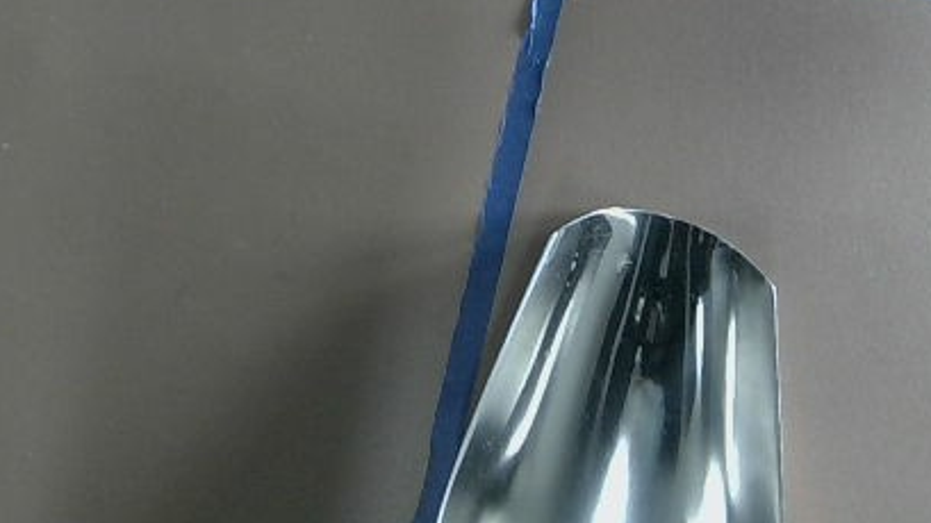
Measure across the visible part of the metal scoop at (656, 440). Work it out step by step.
True size ≈ 9.6 cm
Edges: (465, 440), (779, 440)
Apparent size = 779 - 465 = 314 px
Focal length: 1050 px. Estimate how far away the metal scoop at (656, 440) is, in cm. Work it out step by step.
Distance from the camera = focal length × true size / apparent size = 1050 × 9.6 / 314 = 32.1 cm
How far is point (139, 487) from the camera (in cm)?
33.3
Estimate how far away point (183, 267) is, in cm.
33.6
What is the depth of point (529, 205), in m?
0.338
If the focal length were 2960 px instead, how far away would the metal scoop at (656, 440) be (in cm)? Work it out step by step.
Distance from the camera = focal length × true size / apparent size = 2960 × 9.6 / 314 = 90.5 cm
